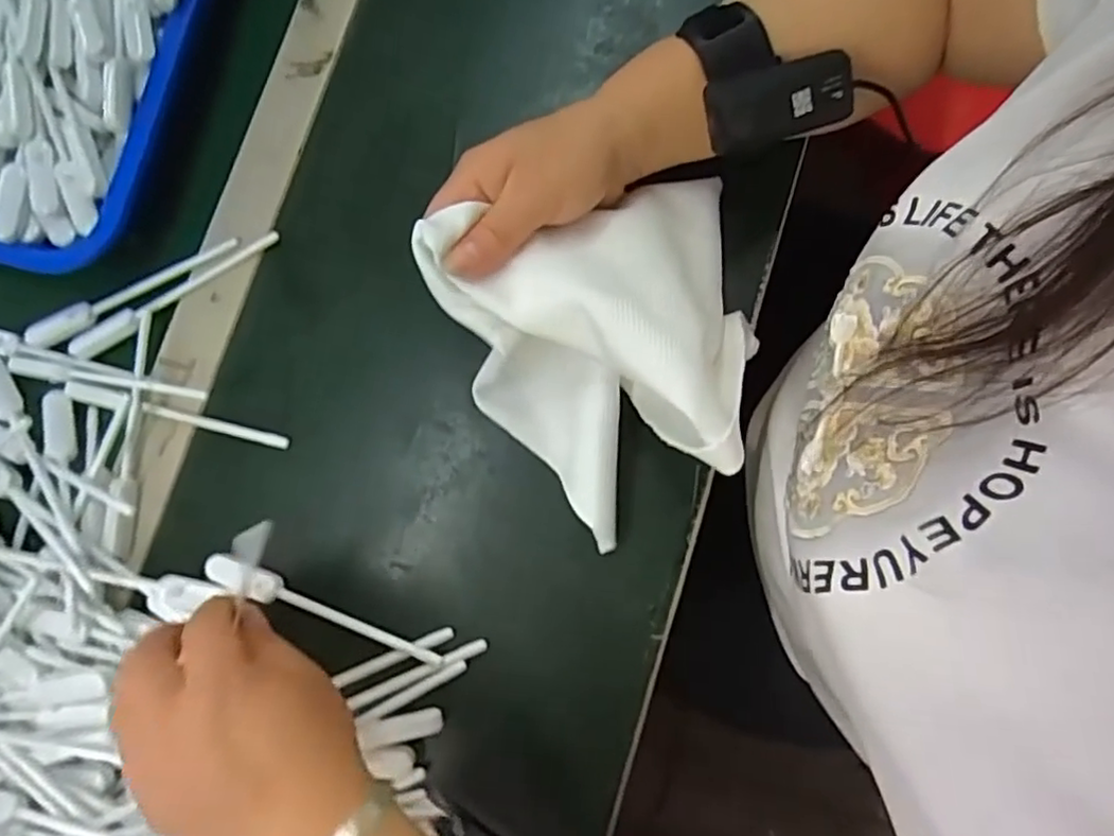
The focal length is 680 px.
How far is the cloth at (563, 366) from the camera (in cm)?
34.6
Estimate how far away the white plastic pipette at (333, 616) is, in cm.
37.3
